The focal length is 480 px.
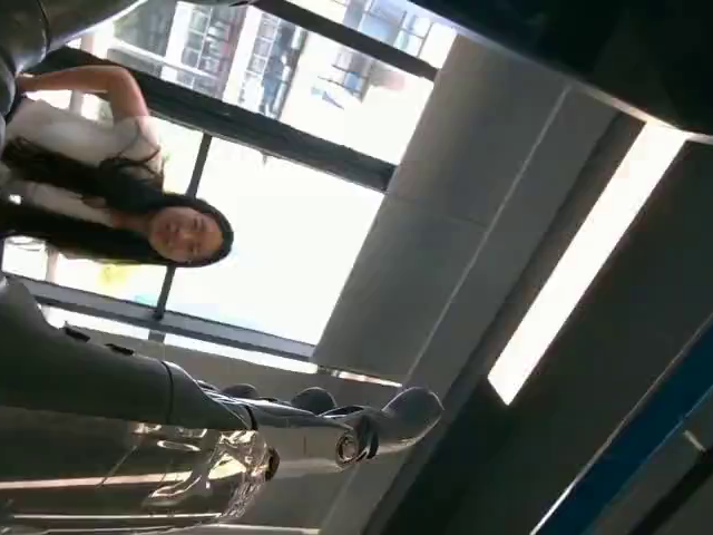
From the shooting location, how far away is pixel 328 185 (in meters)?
2.853

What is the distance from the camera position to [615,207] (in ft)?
5.987

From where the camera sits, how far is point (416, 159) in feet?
8.921

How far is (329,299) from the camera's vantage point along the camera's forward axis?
3.203 m

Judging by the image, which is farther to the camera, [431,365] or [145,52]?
[431,365]

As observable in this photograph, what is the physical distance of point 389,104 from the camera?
2735 millimetres

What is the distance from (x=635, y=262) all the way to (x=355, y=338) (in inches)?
64.68

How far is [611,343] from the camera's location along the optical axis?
2.672 metres

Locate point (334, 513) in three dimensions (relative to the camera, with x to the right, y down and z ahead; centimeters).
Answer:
(-19.1, 210.0, 408.2)

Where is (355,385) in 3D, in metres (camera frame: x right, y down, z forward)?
(-0.011, 0.823, 3.381)

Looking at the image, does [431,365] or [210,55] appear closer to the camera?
[210,55]

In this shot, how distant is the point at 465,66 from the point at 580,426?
2066mm

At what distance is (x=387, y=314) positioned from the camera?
124.38 inches

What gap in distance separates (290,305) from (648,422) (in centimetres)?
209.7

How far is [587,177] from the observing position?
9.443 feet

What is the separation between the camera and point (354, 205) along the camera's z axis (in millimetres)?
2941

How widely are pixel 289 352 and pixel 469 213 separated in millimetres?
1452

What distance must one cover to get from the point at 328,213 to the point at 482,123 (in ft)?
3.299

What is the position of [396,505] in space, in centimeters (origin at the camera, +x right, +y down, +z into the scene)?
(31.4, 193.5, 392.2)

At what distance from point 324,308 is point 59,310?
163.2cm
